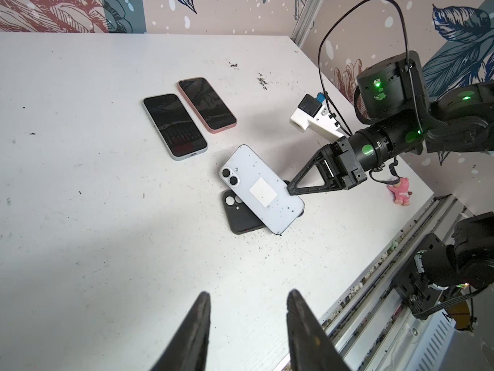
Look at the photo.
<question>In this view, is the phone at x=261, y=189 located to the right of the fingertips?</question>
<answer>yes</answer>
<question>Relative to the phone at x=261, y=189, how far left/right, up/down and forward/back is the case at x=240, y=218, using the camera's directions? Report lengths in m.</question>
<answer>left: 0.04 m, down: 0.05 m and back: 0.00 m</answer>
